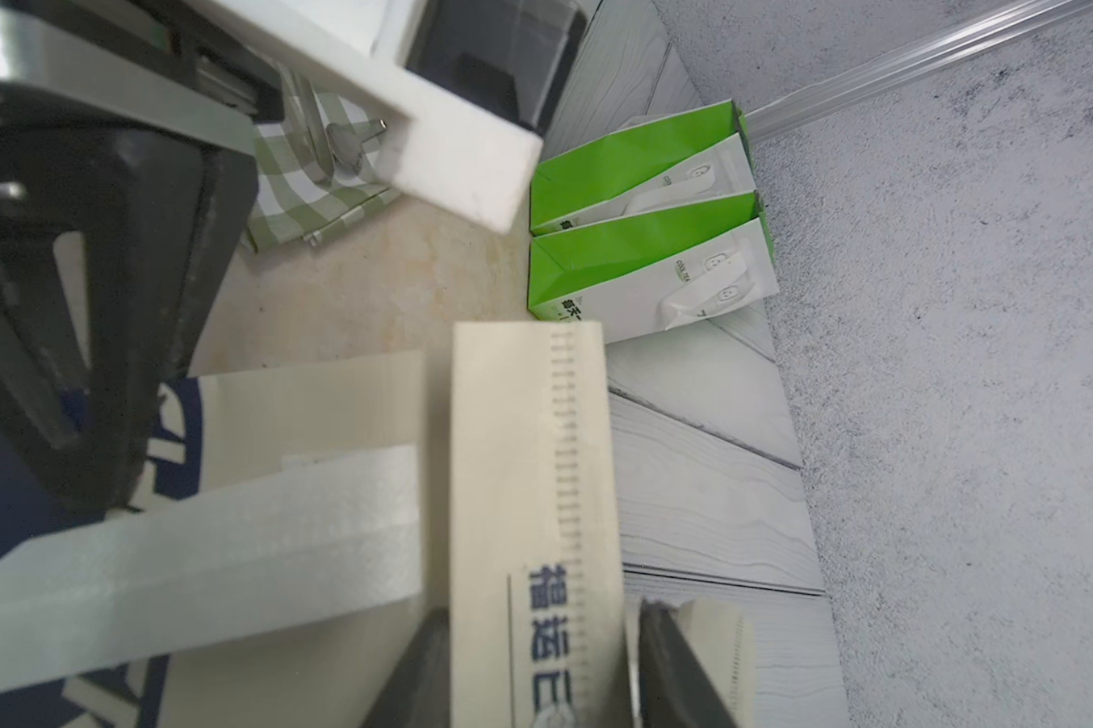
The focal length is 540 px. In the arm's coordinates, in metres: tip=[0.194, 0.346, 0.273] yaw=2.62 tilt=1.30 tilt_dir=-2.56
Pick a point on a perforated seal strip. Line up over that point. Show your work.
Perforated seal strip: pixel (567, 440)
Where the gripper would land: (556, 618)
Gap right in the image ≈ -0.016 m (as if seen from straight overhead; perspective puts the point's pixel right of the landing spot)
Gap up in the image ≈ 0.023 m
Image right, in the arm's axes = (cos(yaw), sin(yaw)) = (cos(2.62), sin(2.62)) = (-0.867, 0.498)
Image up, in the arm's axes = (-sin(yaw), cos(yaw)) = (-0.498, -0.867)
Move = gap right × image right + gap up × image up = -0.016 × (-0.867, 0.498) + 0.023 × (-0.498, -0.867) = (0.002, -0.028) m
New position = tip + move = (0.194, 0.346) + (0.002, -0.028) = (0.196, 0.318) m
Length of the move = √(0.002² + (-0.028)²) = 0.028 m
Lined up to begin with (within 0.02 m)? 0.028 ≥ 0.02, so no
